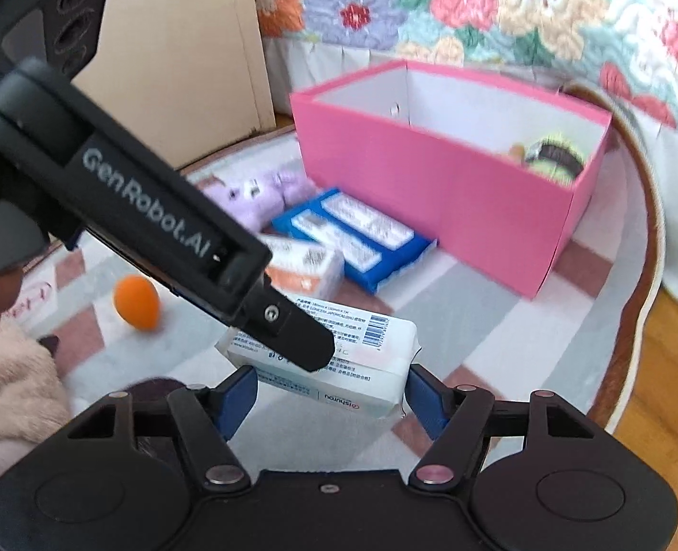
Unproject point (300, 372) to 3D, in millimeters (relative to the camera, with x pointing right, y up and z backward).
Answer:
(-15, -37, -134)

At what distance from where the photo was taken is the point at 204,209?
0.07 m

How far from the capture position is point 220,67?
1.467 ft

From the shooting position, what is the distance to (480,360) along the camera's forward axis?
0.749ft

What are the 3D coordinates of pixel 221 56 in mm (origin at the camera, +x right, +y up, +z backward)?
(-171, 328, -436)

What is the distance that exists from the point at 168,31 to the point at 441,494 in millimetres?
547

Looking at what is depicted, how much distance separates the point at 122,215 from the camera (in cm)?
6.2

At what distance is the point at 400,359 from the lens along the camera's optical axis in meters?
0.13

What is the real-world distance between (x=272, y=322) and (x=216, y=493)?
5.7cm

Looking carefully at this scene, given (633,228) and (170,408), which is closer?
(170,408)

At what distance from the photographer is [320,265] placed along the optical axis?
0.848ft

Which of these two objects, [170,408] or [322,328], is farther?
[322,328]

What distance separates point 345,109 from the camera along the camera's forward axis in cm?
28.8

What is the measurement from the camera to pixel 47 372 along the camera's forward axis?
204 mm

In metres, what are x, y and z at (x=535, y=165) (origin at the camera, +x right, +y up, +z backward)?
(0.180, 0.102, -0.281)

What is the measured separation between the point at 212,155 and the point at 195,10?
0.23 meters

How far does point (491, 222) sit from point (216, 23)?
46.3 cm

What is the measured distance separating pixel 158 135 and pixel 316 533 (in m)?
0.53

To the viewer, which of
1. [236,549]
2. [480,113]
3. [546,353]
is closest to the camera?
[236,549]

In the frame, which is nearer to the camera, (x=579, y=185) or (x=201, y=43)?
(x=579, y=185)

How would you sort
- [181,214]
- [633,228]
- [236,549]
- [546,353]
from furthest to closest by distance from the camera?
[633,228] > [546,353] > [181,214] > [236,549]

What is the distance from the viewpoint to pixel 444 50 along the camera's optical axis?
1.385 ft

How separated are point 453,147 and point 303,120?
174mm
